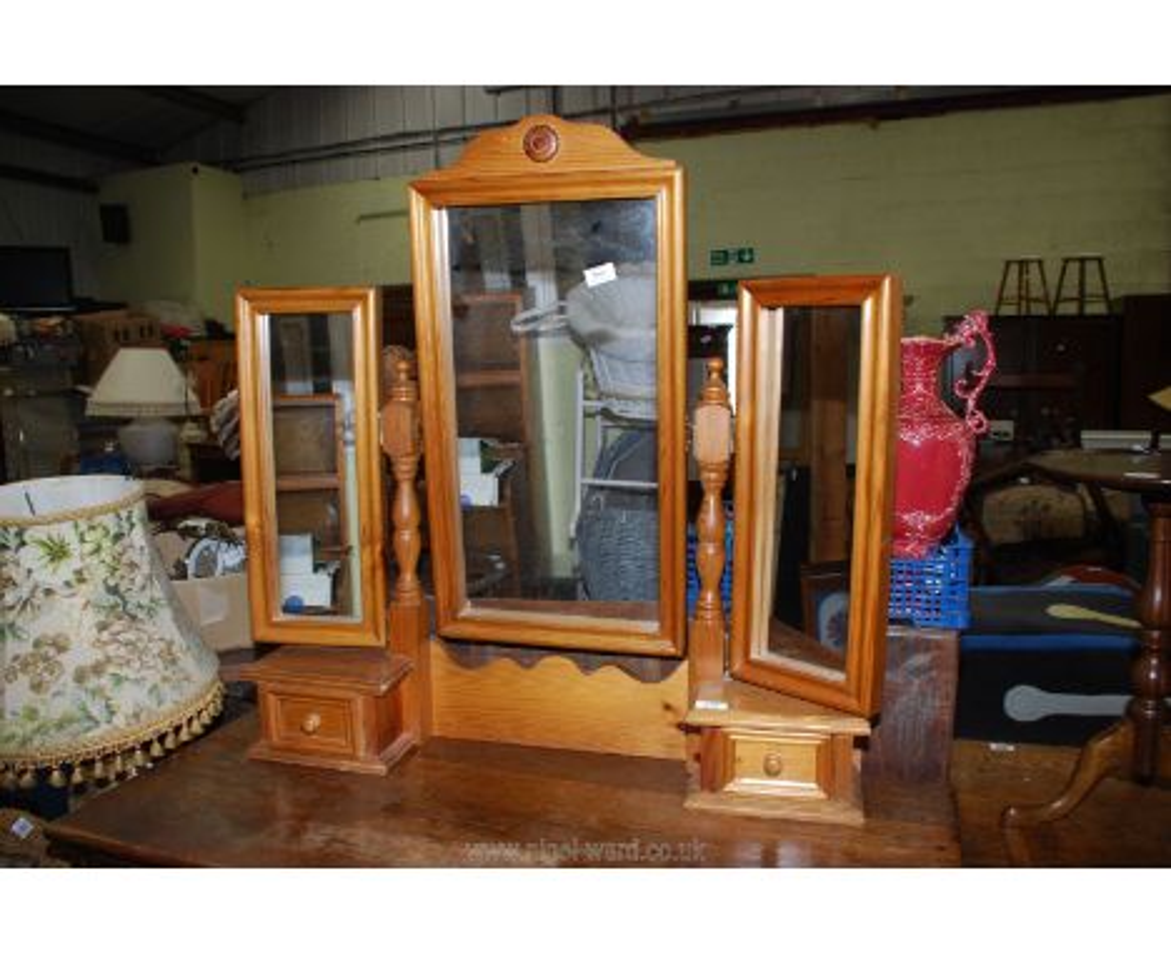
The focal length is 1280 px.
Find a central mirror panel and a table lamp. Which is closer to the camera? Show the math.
Central mirror panel: pixel (551, 389), depth: about 176.3 cm
Table lamp: pixel (143, 404), depth: about 365.6 cm
Depths: 176.3 < 365.6
Closer: central mirror panel
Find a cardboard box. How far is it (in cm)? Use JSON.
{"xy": [211, 599], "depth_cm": 226.7}
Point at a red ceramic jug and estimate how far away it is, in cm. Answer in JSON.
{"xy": [937, 436], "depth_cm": 169.0}
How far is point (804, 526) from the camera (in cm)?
167.0
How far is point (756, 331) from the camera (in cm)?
158.3
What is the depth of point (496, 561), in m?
1.779
